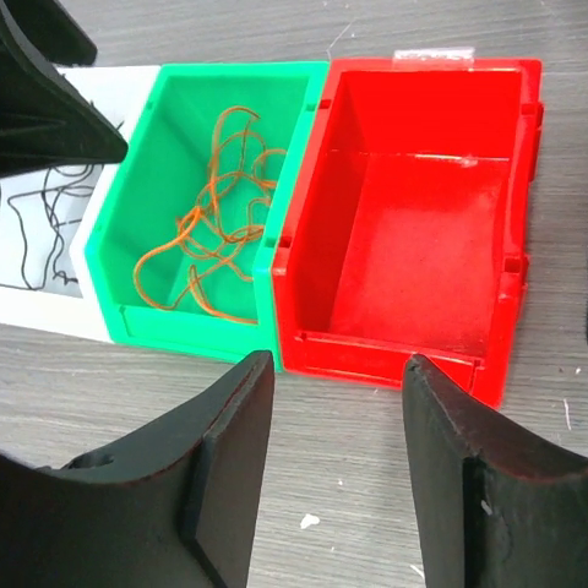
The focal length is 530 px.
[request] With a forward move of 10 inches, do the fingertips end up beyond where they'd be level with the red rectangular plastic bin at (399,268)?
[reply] yes
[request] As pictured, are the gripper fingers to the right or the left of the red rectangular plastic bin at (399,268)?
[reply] left
